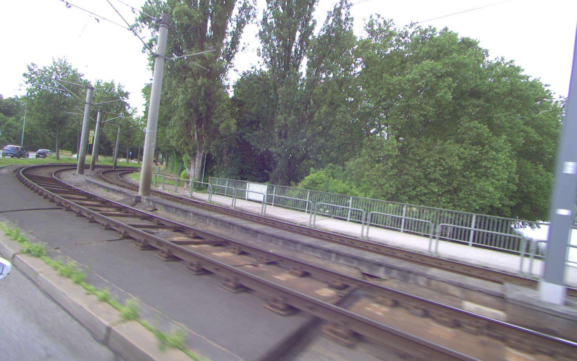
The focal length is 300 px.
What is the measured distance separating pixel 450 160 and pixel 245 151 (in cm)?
1789

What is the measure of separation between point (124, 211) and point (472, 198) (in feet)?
85.1

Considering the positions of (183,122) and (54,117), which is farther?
(54,117)

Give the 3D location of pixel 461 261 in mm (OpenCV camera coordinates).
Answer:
(4830, 1983, 8363)

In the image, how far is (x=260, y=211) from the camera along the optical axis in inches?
556

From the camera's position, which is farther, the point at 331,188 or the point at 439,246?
the point at 331,188

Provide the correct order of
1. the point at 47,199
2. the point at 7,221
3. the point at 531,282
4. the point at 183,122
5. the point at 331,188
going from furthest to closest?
the point at 183,122 → the point at 331,188 → the point at 47,199 → the point at 531,282 → the point at 7,221

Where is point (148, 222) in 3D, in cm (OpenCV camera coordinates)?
(-371, 85, 779)

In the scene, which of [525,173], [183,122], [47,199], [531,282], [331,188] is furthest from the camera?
[525,173]

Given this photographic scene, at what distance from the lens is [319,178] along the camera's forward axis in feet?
54.4

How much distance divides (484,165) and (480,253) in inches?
761

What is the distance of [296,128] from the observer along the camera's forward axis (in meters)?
23.1

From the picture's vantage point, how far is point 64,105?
38.7 metres

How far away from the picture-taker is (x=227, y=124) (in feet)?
74.5

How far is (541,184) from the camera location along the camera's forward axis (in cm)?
3606

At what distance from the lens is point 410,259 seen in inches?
299

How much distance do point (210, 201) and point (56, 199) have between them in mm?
7919

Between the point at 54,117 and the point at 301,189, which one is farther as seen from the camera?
the point at 54,117

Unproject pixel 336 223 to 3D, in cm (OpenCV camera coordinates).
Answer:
(204, 146, 1287)

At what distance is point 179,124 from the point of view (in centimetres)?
2344

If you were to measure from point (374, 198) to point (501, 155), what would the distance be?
1840 centimetres

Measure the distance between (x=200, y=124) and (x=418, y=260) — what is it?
2139 centimetres

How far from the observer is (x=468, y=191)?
25476 millimetres
